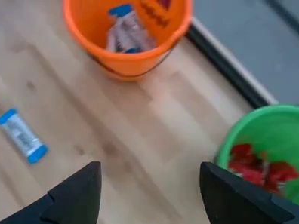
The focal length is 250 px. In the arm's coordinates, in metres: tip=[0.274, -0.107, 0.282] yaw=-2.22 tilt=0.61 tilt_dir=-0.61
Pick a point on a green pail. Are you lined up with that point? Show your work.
Green pail: pixel (293, 163)
Where the gripper would land if lowered vertically: (145, 192)
Offset right in the image ≈ 0.210 m
Offset up in the image ≈ 0.039 m
Image right, in the arm's axes = (cos(yaw), sin(yaw)) = (cos(-2.22), sin(-2.22)) = (-0.605, -0.797)
Image up, in the arm's axes = (-sin(yaw), cos(yaw)) = (0.797, -0.605)
Move = offset right * image right + offset up * image up = 0.210 * (-0.605, -0.797) + 0.039 * (0.797, -0.605) = (-0.096, -0.191) m
New position = tip + move = (0.274, -0.107) + (-0.096, -0.191) = (0.178, -0.298) m
Distance to move = sqrt((-0.096)^2 + (-0.191)^2) = 0.214 m
Lined up (within 0.02 m)? 0.214 >= 0.02, so no
